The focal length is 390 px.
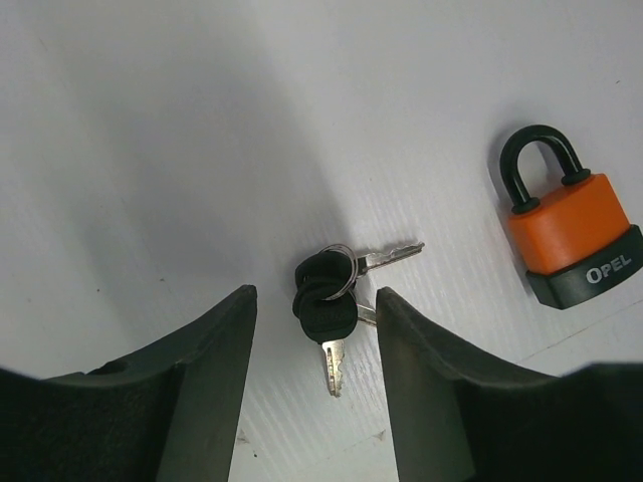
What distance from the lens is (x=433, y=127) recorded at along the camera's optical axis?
0.16m

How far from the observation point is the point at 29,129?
0.453 feet

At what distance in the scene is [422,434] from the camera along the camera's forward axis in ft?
0.28

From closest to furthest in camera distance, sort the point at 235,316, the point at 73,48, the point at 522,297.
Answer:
the point at 235,316, the point at 73,48, the point at 522,297

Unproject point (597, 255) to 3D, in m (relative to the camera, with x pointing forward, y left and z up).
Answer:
(0.152, -0.107, -0.004)

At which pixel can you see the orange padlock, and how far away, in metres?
(573, 236), 0.152 metres

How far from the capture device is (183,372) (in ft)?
0.24

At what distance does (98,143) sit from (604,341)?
0.24 meters

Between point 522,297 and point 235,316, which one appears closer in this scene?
point 235,316

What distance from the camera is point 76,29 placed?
136 millimetres

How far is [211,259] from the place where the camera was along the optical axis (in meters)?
0.15

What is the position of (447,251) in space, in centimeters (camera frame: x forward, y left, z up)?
(16.7, -5.3, -0.2)

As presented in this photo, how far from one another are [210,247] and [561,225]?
137mm

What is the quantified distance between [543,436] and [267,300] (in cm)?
12.3

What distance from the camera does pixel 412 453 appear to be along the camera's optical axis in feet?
0.31

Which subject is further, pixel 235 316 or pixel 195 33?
pixel 195 33

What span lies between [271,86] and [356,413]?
0.14 m

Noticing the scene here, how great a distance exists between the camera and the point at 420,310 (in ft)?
0.55
